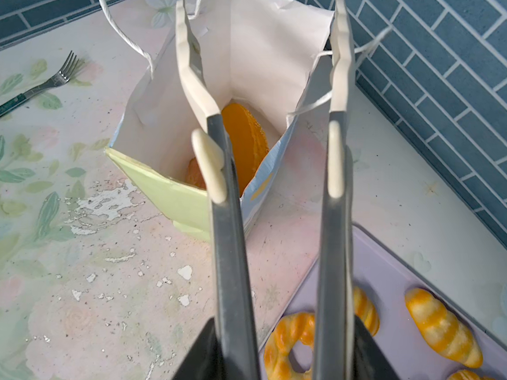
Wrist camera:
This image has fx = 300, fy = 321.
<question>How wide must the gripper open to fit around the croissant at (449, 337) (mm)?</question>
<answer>Maybe 57 mm.</answer>
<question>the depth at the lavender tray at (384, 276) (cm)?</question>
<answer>Looks like 49.0 cm.</answer>
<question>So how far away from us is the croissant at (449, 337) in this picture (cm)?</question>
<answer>43.3 cm or so.</answer>
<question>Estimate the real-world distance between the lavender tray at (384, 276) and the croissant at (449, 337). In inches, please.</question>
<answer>Approximately 4.4 in.</answer>
